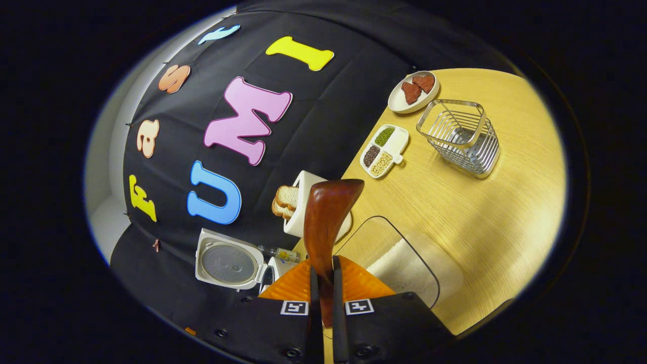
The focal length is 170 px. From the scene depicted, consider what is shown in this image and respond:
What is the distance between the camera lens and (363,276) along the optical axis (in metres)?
0.097

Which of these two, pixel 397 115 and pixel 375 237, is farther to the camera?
pixel 397 115

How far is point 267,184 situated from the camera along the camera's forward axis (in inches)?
26.79

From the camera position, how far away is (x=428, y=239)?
0.202 metres

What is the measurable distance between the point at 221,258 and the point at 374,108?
862 millimetres

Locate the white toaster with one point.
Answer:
(303,201)

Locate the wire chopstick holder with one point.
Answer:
(462, 137)

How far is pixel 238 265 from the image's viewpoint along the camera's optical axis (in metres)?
0.425

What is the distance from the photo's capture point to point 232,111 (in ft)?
1.712

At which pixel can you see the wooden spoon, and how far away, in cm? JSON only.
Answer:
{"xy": [327, 218], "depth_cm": 8.9}

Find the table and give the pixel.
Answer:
(479,201)

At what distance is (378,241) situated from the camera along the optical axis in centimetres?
30.6

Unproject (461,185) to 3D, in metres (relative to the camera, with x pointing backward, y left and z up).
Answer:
(-0.182, -0.210, 0.001)

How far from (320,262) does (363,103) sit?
2.241 feet

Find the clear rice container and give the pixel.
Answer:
(404, 262)

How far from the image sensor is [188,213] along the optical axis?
25.50 inches

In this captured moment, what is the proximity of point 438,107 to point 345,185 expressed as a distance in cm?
37.5

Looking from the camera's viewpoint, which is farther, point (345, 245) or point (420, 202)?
point (345, 245)

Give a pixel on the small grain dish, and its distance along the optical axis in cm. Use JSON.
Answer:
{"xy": [384, 150], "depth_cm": 39.7}

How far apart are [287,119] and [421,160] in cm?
50.8

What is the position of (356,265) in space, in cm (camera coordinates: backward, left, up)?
(-11.6, -2.7, -7.3)

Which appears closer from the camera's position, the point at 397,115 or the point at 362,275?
the point at 362,275

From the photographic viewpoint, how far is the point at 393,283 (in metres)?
0.209
